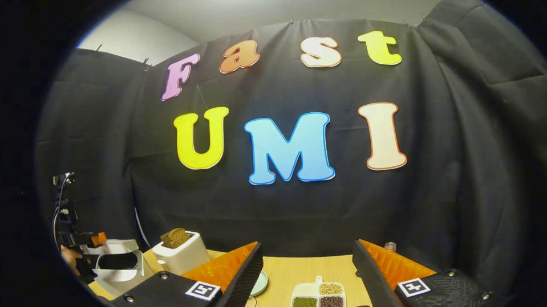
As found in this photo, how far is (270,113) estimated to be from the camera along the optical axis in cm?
77.0

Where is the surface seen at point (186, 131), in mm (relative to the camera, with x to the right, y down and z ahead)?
(-441, -131, 842)

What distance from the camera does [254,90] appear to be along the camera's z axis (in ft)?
2.622

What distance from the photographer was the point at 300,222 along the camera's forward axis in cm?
69.4

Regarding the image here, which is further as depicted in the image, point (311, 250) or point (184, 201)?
point (184, 201)

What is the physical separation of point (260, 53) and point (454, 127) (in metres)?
1.016

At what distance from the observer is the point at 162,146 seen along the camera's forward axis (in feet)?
2.865

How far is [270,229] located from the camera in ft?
2.370

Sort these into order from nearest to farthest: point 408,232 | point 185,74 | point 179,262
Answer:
point 179,262 → point 408,232 → point 185,74

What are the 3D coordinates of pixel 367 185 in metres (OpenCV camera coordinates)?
(0.365, 0.142, 0.639)

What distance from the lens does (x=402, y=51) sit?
0.645m

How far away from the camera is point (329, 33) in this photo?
768mm

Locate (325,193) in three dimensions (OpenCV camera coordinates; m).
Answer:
(0.201, 0.177, 0.682)

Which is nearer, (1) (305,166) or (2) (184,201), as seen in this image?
(1) (305,166)

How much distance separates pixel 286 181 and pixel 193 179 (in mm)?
458

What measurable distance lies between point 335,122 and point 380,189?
0.361 metres

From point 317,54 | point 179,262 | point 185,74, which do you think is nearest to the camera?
point 179,262

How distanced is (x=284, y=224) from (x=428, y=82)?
100.2 centimetres

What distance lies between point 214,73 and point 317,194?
85.4 cm

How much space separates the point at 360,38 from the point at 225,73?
74.3cm

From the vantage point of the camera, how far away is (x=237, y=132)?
31.26 inches

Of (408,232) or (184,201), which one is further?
(184,201)

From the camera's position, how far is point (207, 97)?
33.41 inches
